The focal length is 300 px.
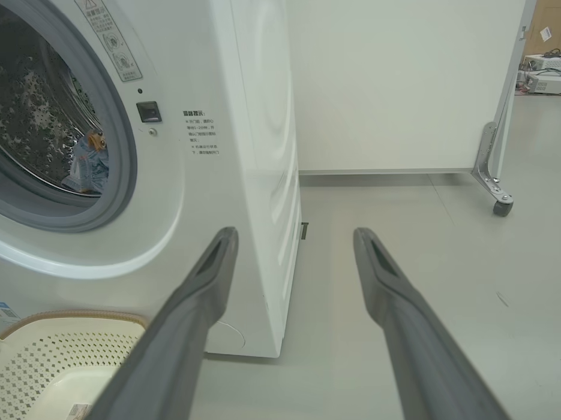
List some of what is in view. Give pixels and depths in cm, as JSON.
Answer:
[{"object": "castor", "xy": [502, 204], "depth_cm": 82.5}]

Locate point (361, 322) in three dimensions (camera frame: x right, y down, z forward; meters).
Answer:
(0.169, 0.235, 0.591)

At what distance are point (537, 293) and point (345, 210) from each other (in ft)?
1.773

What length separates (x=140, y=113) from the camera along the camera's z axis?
0.314 metres

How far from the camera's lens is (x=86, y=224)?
1.322 feet

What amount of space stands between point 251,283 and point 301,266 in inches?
14.73

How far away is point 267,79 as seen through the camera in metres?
0.433

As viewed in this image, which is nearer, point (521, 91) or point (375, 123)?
point (375, 123)

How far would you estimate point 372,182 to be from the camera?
1.130m

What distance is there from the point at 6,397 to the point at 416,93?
114.7 centimetres

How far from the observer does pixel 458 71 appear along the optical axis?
2.676ft

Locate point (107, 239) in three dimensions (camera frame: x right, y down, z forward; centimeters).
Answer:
(-24.9, 4.2, 41.7)

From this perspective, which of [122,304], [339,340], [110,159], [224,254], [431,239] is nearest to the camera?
[224,254]

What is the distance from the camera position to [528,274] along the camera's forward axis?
645mm

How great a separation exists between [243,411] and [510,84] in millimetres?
1053

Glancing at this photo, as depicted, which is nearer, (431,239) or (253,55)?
(253,55)

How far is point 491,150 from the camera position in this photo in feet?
3.004

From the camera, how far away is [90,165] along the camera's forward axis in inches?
19.46
